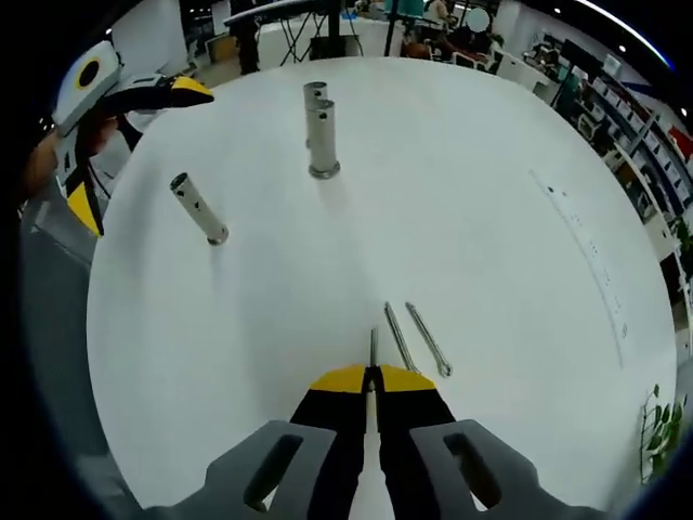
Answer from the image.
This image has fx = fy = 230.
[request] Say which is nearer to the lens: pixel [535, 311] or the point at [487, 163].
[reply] Pixel [535, 311].
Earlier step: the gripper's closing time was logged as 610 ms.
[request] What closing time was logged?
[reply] The logged closing time was 610 ms.
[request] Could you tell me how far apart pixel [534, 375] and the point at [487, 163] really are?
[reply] 0.216 m.
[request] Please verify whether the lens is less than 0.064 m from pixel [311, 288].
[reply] No.
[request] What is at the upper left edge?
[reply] Another gripper with yellow-tipped jaws
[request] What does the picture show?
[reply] A gripper with yellow-tipped jaws holds a thin metal pin over a white table with more pins and some upright metal tubes.
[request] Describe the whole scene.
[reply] A fisheye view looks over a white table holding metal tubes and thin metal pins, with one yellow-tipped gripper at the bottom and another at the upper left. Behind the table is a busy indoor space with shelves, equipment and ceiling lights. Green leaves show at the right edge.
